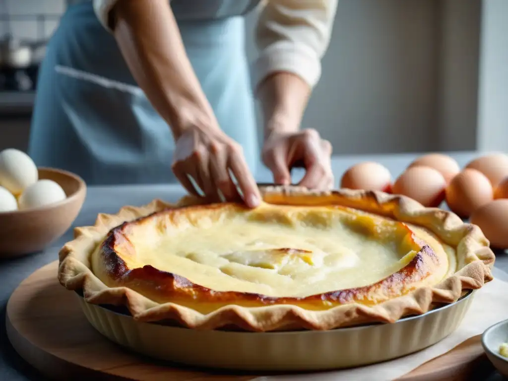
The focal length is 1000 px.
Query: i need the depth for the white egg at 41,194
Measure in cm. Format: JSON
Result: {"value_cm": 89.6}
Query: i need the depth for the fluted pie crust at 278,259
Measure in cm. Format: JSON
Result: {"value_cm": 76.2}
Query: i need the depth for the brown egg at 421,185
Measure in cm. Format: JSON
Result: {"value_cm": 99.5}
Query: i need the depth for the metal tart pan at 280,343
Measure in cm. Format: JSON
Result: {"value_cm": 65.6}
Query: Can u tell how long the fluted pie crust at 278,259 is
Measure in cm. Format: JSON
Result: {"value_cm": 33.2}
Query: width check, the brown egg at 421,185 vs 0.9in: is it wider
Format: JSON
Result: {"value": true}
